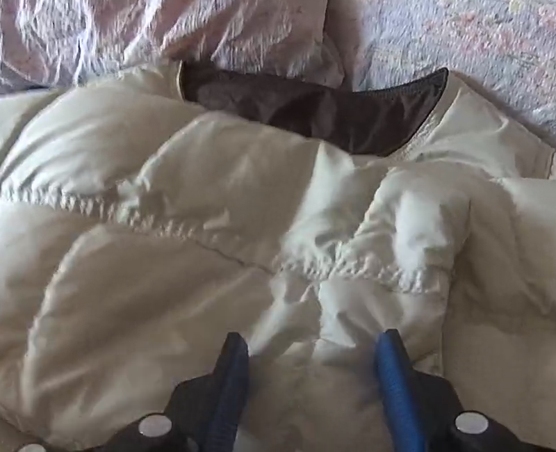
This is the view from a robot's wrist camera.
The camera's distance to the point at x=466, y=123 comes out to 24 centimetres.
In this image, the depth of the point at x=3, y=194 is roughly 17 centimetres.
From the viewpoint of this photo, the point at x=488, y=215 is 18 centimetres away.
The point at x=253, y=273 sits 14 centimetres from the camera.
